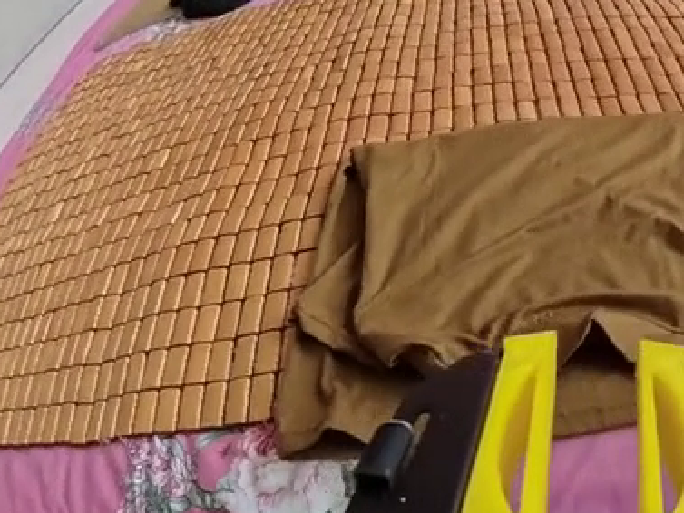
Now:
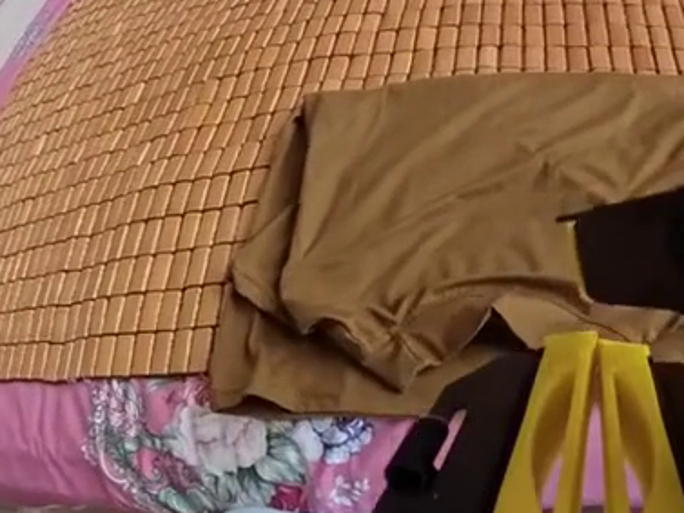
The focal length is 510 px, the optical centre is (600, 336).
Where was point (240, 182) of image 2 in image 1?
[291, 232]
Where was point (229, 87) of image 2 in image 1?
[265, 148]
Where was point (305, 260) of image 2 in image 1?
[379, 296]
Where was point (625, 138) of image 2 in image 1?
[676, 168]
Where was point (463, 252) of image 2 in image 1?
[541, 280]
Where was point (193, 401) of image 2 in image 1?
[253, 452]
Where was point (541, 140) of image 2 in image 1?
[599, 175]
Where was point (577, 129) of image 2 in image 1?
[631, 163]
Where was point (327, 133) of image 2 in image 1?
[385, 178]
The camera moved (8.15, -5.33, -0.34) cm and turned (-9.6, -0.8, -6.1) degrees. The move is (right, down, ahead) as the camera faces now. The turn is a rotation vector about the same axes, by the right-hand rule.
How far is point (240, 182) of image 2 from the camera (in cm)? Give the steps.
In image 1: (291, 232)
Lens distortion: too large to triangulate
Depth by eye ≈ 43.3 cm
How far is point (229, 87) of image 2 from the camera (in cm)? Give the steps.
In image 1: (265, 148)
Lens distortion: too large to triangulate
Depth by eye ≈ 48.5 cm
